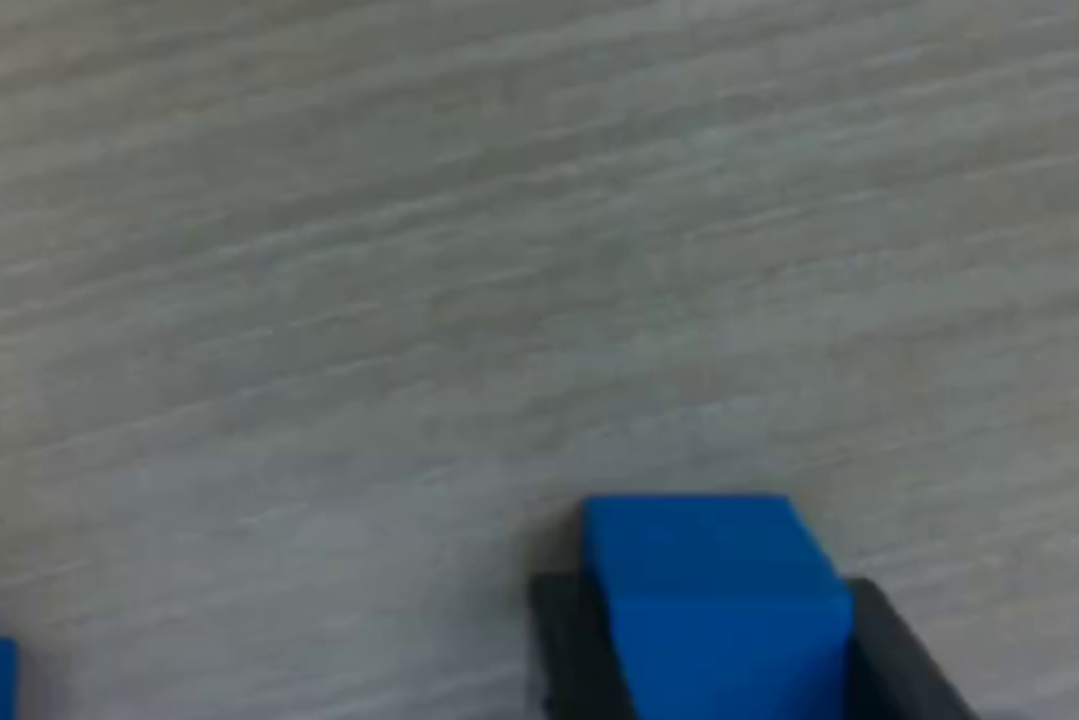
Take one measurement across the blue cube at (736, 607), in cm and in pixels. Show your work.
True span ≈ 2.6 cm
Endpoints: (605, 607), (851, 607)
Span in pixels = 851 - 605 = 246 px
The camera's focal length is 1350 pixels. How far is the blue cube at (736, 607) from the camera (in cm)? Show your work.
Distance from the camera = focal length × true span / span in pixels = 1350 × 2.6 / 246 = 14.3 cm
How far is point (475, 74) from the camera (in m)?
0.156
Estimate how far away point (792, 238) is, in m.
0.160
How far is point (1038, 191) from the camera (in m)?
0.158
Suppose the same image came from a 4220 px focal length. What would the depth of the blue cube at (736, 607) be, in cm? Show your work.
Distance from the camera = focal length × true span / span in pixels = 4220 × 2.6 / 246 = 44.6 cm
